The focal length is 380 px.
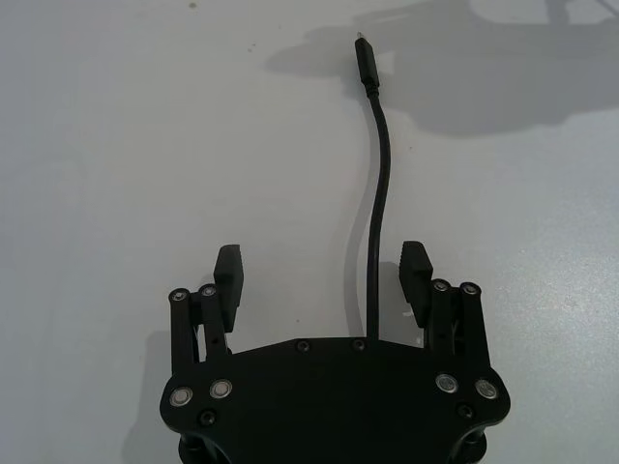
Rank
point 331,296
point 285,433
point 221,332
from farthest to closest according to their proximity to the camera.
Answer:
point 331,296
point 221,332
point 285,433

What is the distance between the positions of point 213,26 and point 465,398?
0.876 ft

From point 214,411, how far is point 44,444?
131 millimetres

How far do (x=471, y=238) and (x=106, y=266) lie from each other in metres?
0.20

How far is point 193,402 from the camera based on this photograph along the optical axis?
0.340ft

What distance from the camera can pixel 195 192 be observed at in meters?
0.22

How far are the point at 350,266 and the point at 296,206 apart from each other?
0.146 ft

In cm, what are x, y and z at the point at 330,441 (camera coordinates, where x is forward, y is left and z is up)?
(9.3, -0.5, -5.1)

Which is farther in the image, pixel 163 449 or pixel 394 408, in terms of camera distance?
pixel 163 449

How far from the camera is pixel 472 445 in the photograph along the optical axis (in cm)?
10.5

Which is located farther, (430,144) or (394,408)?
(430,144)

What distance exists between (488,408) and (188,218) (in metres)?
0.17

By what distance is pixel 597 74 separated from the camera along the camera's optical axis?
22.1 cm

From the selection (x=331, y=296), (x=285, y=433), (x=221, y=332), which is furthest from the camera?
(x=331, y=296)

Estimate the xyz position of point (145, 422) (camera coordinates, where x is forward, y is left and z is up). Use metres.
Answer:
(0.176, 0.076, -0.088)

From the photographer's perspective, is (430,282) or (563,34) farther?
(563,34)

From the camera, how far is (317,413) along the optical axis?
0.10 meters

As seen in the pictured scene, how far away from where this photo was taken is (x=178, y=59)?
0.830 ft

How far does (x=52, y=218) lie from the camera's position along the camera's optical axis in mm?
222

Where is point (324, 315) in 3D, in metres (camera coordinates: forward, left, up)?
(0.192, -0.008, -0.041)

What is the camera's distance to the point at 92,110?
0.25 metres

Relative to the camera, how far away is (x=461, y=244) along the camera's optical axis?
194 millimetres

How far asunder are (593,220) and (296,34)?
0.21 m
